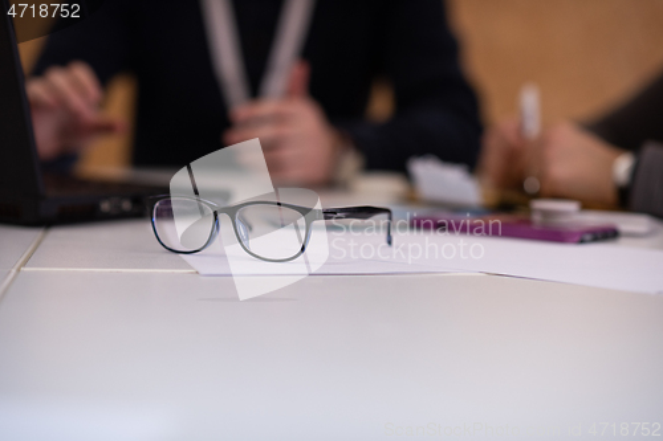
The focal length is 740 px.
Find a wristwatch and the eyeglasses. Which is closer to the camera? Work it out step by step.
Wristwatch: at (623, 175), depth ≈ 77.9 cm
Eyeglasses: at (247, 225), depth ≈ 48.5 cm
Compare the depths: 48.5 < 77.9
Answer: eyeglasses
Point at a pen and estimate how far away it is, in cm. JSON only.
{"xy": [531, 130], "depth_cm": 84.8}
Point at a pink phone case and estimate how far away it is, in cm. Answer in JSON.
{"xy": [515, 227], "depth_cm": 55.1}
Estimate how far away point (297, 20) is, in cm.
118.9
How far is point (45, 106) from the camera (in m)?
0.76
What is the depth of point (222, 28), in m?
1.17
